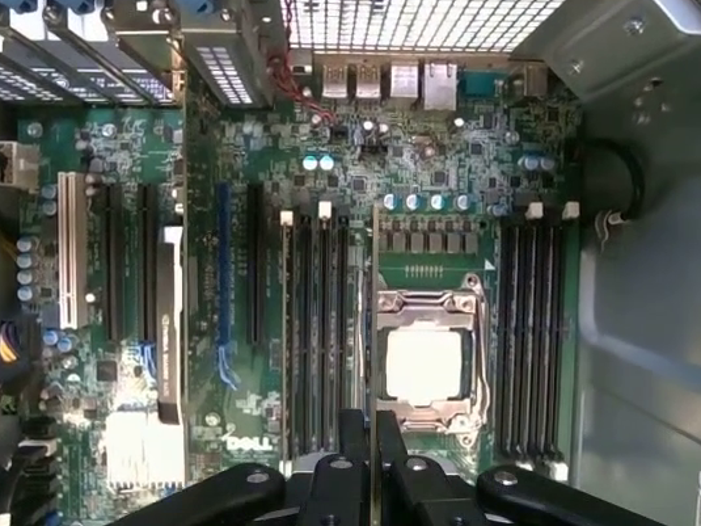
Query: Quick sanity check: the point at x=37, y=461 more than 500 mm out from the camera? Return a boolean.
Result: False
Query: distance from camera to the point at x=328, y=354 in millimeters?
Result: 295
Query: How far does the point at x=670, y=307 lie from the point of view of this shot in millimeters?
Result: 229
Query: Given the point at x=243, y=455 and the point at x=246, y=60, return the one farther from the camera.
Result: point at x=243, y=455
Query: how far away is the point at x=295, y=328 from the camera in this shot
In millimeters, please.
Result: 293
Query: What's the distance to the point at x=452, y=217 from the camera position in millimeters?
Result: 298
